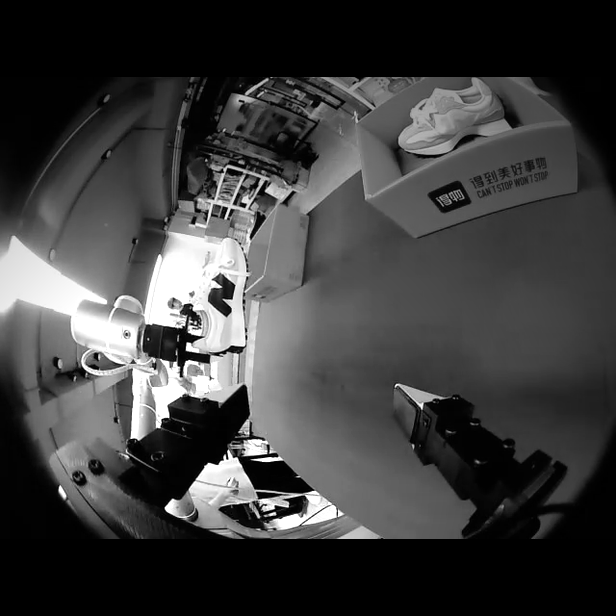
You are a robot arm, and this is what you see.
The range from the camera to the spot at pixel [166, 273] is 368.6 centimetres.
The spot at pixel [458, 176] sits 16.8 centimetres from the camera.
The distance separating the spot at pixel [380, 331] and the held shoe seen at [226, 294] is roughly 33.7 centimetres.
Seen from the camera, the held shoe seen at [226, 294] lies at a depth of 41.5 centimetres.
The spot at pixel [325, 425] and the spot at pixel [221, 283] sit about 43.1 centimetres from each other.
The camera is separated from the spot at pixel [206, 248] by 418.4 centimetres.
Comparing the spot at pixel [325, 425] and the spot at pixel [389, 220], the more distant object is the spot at pixel [325, 425].
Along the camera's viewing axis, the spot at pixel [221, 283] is 41.2 centimetres out.
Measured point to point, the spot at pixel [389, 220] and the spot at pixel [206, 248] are 500.1 centimetres apart.
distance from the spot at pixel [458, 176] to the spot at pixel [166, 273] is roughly 525.0 centimetres
